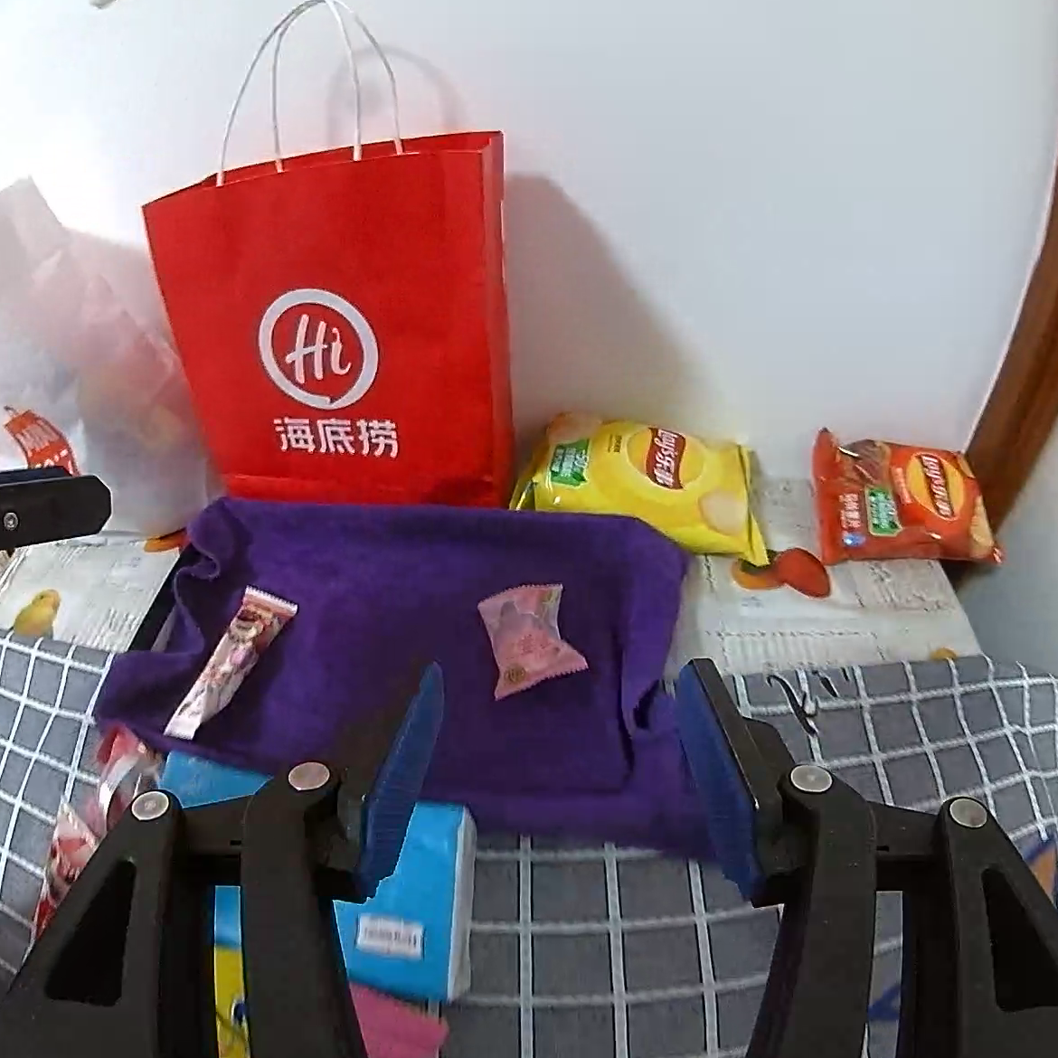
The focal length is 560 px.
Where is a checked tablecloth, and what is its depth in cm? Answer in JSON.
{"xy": [864, 726], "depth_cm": 29.4}
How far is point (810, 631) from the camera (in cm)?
35.8
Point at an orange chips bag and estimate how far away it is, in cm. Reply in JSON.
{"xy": [901, 501], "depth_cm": 40.7}
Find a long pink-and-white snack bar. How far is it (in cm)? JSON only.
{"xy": [232, 663], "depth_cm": 28.6}
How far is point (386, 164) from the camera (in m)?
0.23
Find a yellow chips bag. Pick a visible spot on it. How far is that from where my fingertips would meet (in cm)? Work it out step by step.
Where the fingertips would meet: pixel (565, 682), depth ≈ 12.9 cm
Yellow chips bag: pixel (639, 481), depth ≈ 40.2 cm
Forward = object depth − fingertip depth = 40.2 − 12.9 = 27.3 cm
Right of the fingertips ≈ 5.6 cm
Down from the fingertips ≈ -7.1 cm
Total distance = √(forward² + right² + down²) = √(27.3² + 5.6² + (-7.1)²) = 28.8 cm
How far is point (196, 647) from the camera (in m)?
0.30
